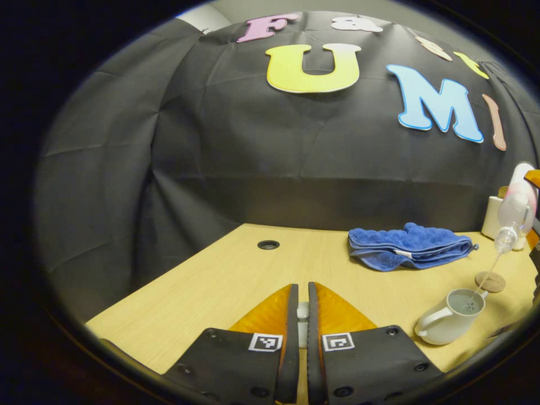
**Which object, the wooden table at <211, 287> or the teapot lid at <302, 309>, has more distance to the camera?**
the wooden table

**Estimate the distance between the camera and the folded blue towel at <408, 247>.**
31.7 centimetres

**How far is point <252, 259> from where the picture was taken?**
41.1 centimetres

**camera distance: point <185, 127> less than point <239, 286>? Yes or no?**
no

